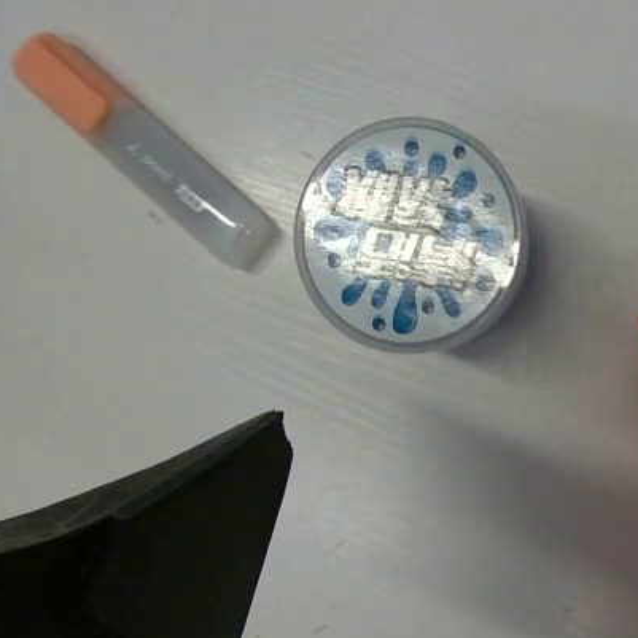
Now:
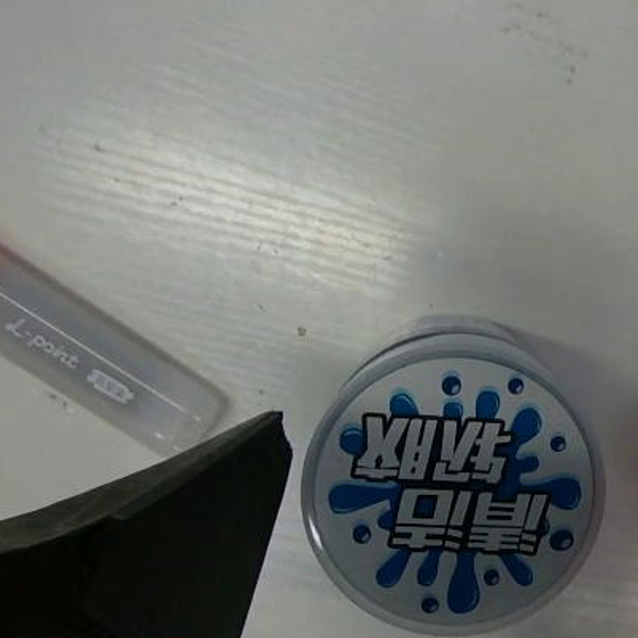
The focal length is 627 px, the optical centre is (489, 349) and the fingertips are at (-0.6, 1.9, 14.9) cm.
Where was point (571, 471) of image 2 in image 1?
[499, 225]
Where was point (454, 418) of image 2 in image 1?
[411, 174]
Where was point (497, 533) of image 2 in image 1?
[435, 271]
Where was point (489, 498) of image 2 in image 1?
[432, 241]
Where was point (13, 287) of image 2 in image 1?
[135, 121]
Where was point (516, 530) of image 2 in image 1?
[450, 270]
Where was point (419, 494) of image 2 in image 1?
[379, 232]
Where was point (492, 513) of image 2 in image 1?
[433, 252]
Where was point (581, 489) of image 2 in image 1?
[505, 240]
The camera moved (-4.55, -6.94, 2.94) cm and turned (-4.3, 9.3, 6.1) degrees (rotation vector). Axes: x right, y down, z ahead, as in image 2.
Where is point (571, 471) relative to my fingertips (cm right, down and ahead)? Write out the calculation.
In image 1: (499, 225)
Lens distortion: small
Corrected for the turn = (499, 225) rotated by (4.3, -9.3, -6.1) degrees = (380, 179)
Disparity in y = 179 - 471 = -292 px
Pixels from centre = 179 - 349 = -170 px
Depth = (focal length × move down - pixels from centre × move ahead) / disparity = (627 × (-6.94) - (-170) × 2.94) / (-292) = (-4351.38 - (-499.8)) / (-292) = -3851.58 / (-292) = 13.2 cm
Right of the camera = (x - centre x) × depth / focal length = (571 - 489) × 13.2 / 627 = 1.7 cm
Down from the camera = (y - centre y) × depth / focal length = (471 - 349) × 13.2 / 627 = 2.6 cm
Offset = (right, down, depth) - fingertips = (1.7, 2.6, 13.2) - (-0.6, 1.9, 14.9) = (2.3, 0.7, -1.7) cm
Between the fingers? maybe
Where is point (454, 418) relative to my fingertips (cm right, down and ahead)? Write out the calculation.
In image 1: (411, 174)
Lens distortion: small
Corrected for the turn = (411, 174) rotated by (4.3, -9.3, -6.1) degrees = (279, 130)
Disparity in y = 130 - 418 = -288 px
Pixels from centre = 130 - 349 = -219 px
Depth = (focal length × move down - pixels from centre × move ahead) / disparity = (627 × (-6.94) - (-219) × 2.94) / (-288) = (-4351.38 - (-643.86)) / (-288) = -3707.52 / (-288) = 12.9 cm
Right of the camera = (x - centre x) × depth / focal length = (454 - 489) × 12.9 / 627 = -0.7 cm
Down from the camera = (y - centre y) × depth / focal length = (418 - 349) × 12.9 / 627 = 1.4 cm
Offset = (right, down, depth) - fingertips = (-0.7, 1.4, 12.9) - (-0.6, 1.9, 14.9) = (-0.1, -0.5, -2.0) cm
Between the fingers? no
